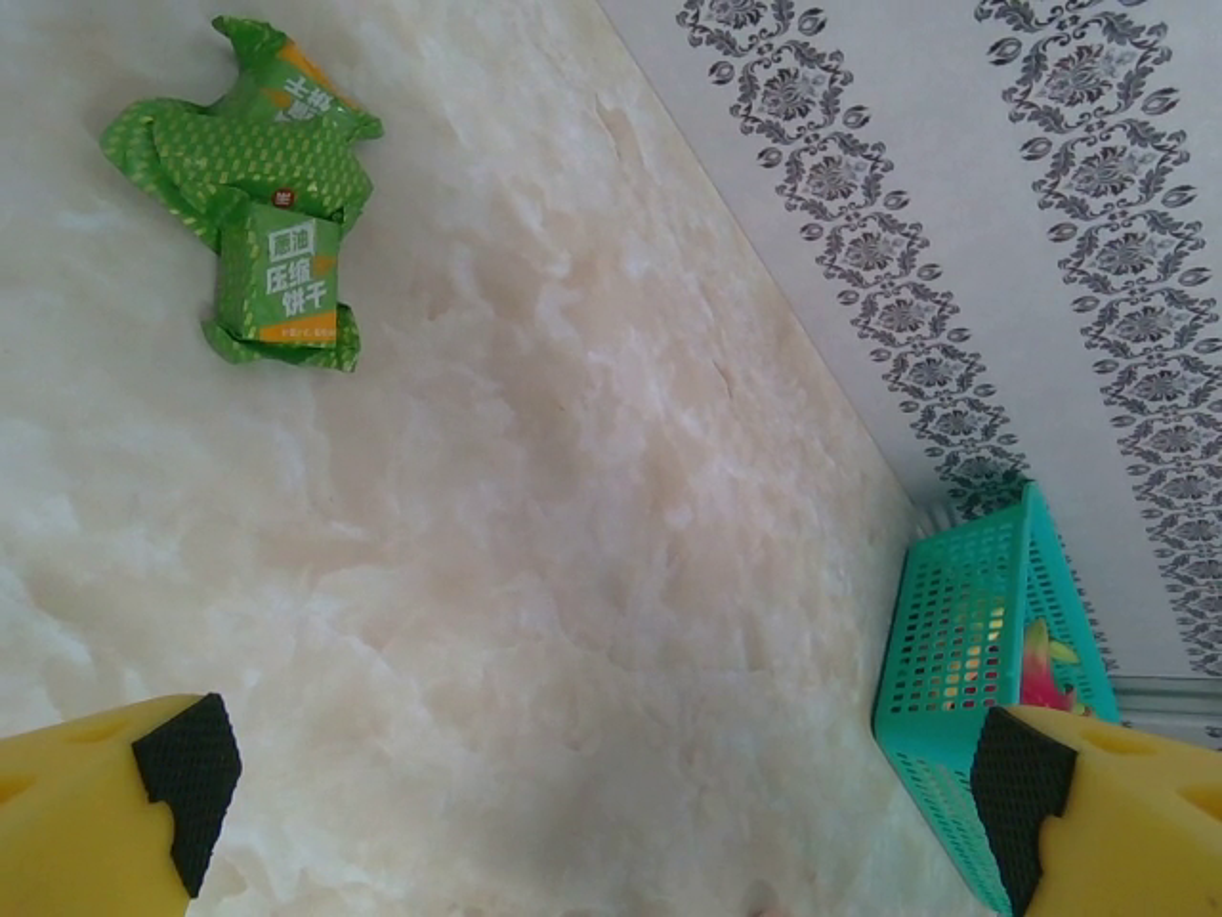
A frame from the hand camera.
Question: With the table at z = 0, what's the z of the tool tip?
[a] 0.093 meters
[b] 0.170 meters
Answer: [b]

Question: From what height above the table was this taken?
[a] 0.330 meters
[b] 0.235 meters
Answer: [b]

